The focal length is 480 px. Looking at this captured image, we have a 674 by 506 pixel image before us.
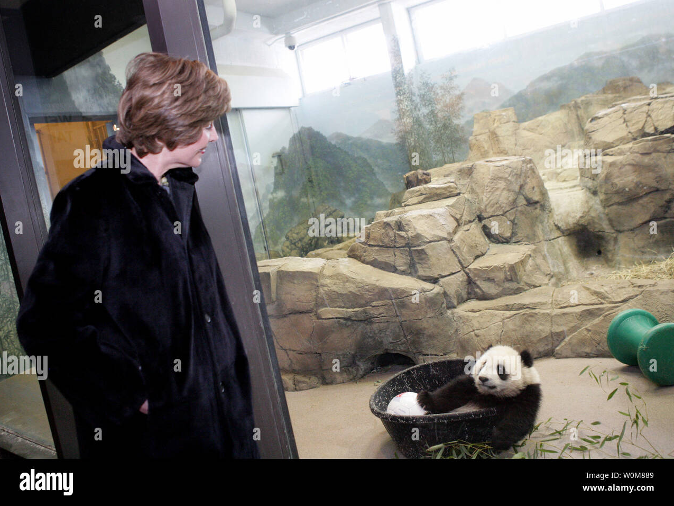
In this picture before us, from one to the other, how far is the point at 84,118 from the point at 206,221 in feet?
4.39

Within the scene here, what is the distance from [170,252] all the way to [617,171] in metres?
1.53

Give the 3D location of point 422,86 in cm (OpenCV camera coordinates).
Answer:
(32, -62, 180)

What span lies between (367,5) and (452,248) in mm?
980

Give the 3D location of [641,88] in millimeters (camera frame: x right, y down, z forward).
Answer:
(1021, -552, 1604)

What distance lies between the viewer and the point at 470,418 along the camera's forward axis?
1762mm

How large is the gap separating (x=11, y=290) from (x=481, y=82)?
3.97 metres

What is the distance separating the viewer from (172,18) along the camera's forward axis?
1.67m

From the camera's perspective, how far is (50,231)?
125cm

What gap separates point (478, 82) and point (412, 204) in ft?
1.64

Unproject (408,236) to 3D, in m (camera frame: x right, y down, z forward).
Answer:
(0.29, -0.07, 1.92)

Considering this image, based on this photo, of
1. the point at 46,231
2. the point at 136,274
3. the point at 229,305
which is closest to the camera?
the point at 136,274

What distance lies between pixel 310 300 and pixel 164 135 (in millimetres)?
1041

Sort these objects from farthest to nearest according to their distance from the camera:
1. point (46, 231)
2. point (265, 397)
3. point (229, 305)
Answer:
point (46, 231) → point (265, 397) → point (229, 305)

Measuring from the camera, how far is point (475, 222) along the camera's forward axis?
189 centimetres

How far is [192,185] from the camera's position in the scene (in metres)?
1.53

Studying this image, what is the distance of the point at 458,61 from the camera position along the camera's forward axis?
1.75m

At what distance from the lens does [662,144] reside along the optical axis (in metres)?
1.66

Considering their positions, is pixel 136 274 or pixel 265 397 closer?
pixel 136 274

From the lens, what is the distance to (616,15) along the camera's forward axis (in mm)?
1583

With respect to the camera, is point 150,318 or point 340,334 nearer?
point 150,318

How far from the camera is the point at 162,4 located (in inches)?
65.0
